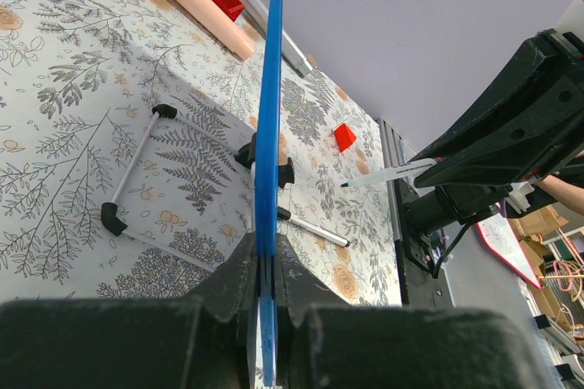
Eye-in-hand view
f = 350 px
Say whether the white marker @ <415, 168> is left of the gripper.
Nope.
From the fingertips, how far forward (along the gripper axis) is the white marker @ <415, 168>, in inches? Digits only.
4.5
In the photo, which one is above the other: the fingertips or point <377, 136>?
Point <377, 136>.
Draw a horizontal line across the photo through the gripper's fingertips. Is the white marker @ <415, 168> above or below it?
Above.
